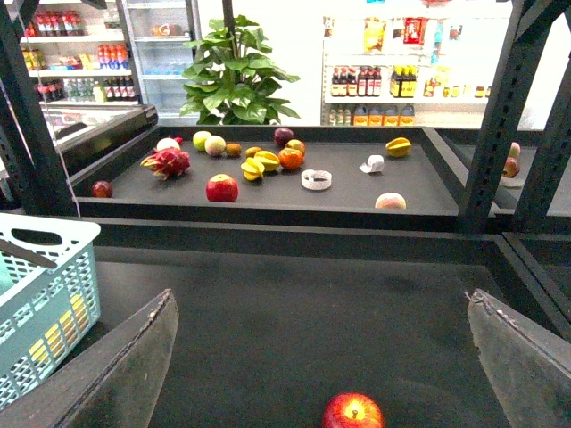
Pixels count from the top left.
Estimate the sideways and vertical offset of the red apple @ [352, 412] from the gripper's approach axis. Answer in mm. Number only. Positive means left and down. [-75, 363]
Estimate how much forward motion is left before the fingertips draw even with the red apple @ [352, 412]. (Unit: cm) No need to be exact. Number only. 19
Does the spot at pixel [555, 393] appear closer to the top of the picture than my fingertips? no
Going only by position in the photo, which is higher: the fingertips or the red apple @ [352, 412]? the fingertips
